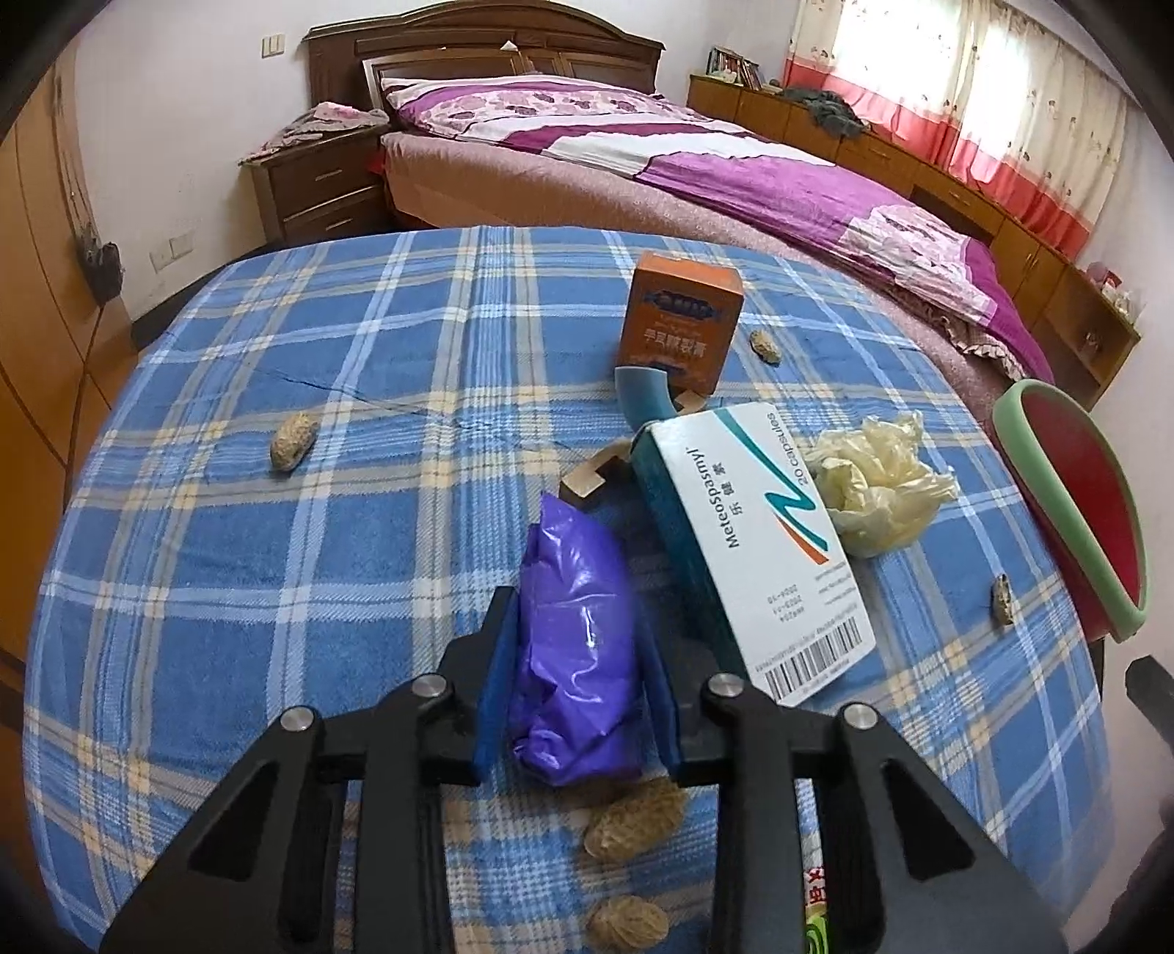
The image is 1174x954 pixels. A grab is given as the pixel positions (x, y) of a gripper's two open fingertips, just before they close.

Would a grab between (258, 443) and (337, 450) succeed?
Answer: Yes

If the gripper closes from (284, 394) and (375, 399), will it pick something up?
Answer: No

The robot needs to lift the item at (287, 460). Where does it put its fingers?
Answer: [[266, 439], [328, 452]]

